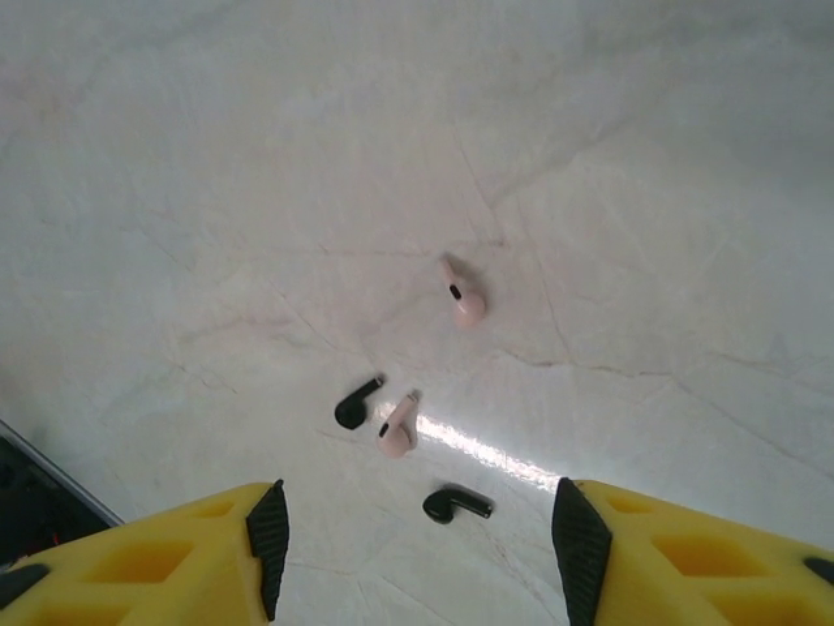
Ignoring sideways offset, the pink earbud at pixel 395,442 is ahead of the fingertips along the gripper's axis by 0.127m.
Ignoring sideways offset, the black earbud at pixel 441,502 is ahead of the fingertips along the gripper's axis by 0.109m.
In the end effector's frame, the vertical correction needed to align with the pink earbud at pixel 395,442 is 0.092m down.
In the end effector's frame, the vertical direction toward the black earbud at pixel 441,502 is down.
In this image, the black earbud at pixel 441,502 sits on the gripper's right.
